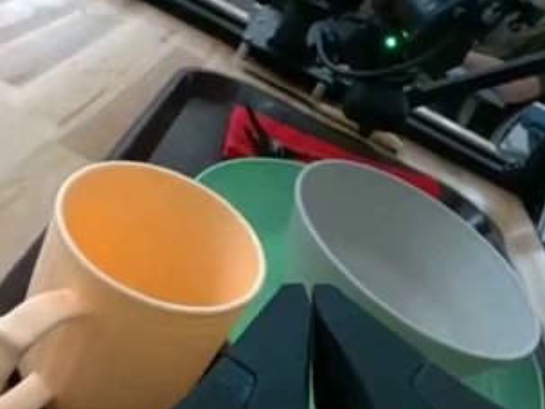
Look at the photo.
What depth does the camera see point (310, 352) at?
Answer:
Roughly 8.2 cm
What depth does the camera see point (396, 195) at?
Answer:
Roughly 43.5 cm
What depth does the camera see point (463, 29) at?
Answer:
Roughly 50.7 cm
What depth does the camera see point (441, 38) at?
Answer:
Roughly 51.0 cm
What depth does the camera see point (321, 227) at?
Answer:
Roughly 41.7 cm
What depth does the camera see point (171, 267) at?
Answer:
Roughly 28.6 cm
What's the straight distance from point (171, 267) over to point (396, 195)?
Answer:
Roughly 20.9 cm
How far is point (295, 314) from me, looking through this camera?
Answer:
Roughly 9.0 cm
